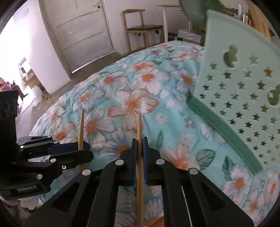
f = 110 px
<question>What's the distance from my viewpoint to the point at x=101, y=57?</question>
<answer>Roughly 149.8 cm</answer>
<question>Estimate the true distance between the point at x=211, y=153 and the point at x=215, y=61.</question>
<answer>Roughly 10.7 cm</answer>
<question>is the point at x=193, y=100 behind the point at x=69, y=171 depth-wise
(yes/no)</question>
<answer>Yes</answer>
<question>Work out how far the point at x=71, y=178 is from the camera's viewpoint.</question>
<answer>Roughly 10.6 cm</answer>
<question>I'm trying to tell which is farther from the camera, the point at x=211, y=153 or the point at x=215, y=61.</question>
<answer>The point at x=211, y=153</answer>
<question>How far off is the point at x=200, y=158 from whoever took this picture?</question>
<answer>Roughly 10.6 cm</answer>
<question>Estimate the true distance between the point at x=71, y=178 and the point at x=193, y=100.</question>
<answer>Roughly 20.8 cm</answer>
